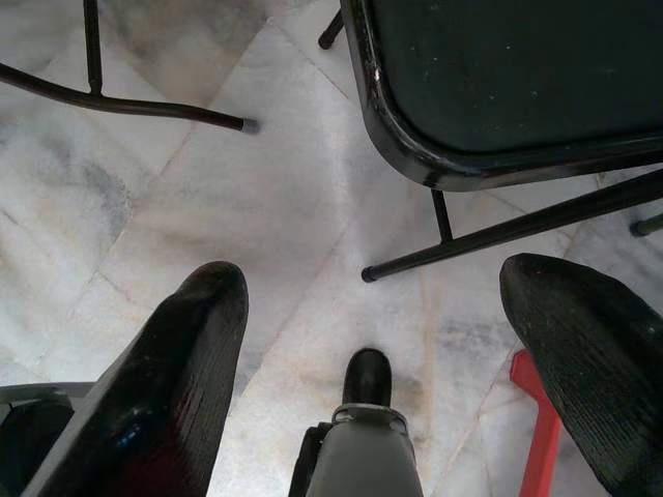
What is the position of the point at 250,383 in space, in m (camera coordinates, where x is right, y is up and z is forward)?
(-0.128, -0.216, 0.658)

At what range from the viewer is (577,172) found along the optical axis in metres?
0.28

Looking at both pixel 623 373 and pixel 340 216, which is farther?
pixel 340 216

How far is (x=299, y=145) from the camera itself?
27.81 inches

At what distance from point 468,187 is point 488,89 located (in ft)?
0.21

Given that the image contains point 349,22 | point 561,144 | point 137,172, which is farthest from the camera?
point 137,172

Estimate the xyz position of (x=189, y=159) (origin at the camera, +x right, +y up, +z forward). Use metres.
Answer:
(-0.245, 0.148, 0.717)

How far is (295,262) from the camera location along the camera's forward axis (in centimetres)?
67.9

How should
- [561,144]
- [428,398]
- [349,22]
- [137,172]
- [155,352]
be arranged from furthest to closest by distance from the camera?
[137,172], [428,398], [349,22], [561,144], [155,352]

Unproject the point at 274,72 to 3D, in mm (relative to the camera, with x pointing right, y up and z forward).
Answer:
(-101, 303, 730)

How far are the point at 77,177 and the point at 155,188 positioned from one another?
5.82 inches

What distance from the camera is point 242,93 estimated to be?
728 mm

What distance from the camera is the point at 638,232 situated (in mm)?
651

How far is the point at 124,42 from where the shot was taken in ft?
2.50

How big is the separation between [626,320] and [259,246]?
25.29 inches

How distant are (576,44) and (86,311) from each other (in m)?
0.75

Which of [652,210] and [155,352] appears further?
[652,210]

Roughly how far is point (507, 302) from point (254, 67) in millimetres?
733

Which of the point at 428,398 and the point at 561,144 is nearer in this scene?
the point at 561,144

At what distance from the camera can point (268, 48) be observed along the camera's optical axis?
2.420ft

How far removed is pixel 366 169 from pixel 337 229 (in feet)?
0.36

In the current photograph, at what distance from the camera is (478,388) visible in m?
0.64

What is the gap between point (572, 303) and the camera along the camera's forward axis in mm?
74
